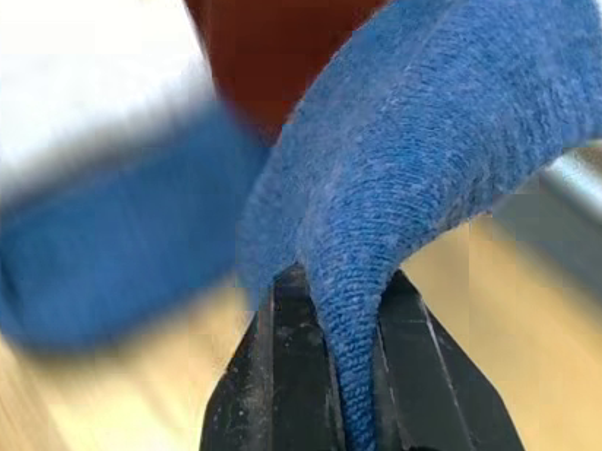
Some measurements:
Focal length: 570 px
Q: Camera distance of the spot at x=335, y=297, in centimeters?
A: The camera is 7.3 centimeters from the spot at x=335, y=297.
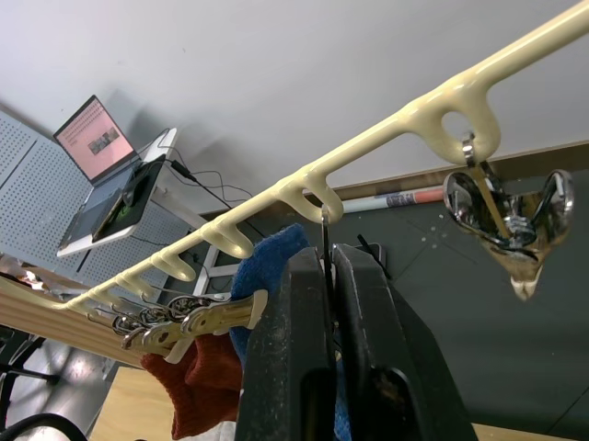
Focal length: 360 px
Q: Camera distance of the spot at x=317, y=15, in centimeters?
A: The camera is 79.9 centimeters from the spot at x=317, y=15.
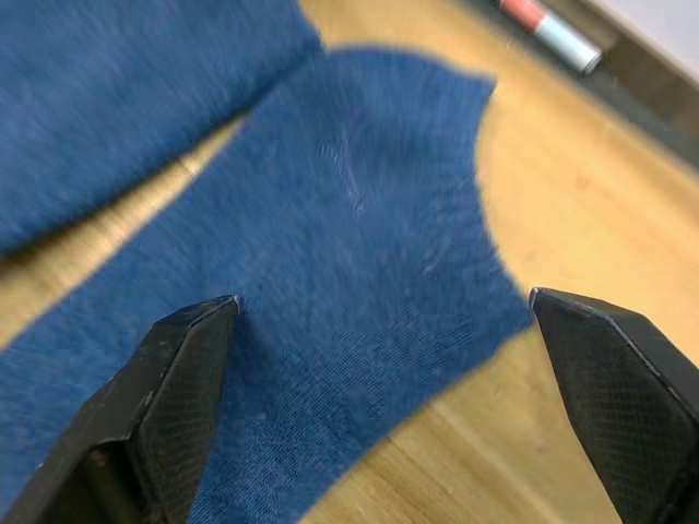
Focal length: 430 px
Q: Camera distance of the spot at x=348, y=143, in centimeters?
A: The camera is 12.1 centimeters from the spot at x=348, y=143.
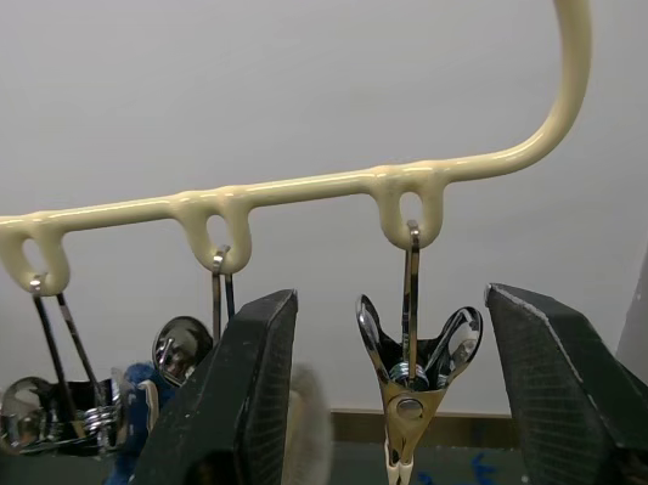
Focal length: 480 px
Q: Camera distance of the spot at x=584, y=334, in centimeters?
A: The camera is 7.2 centimeters from the spot at x=584, y=334.
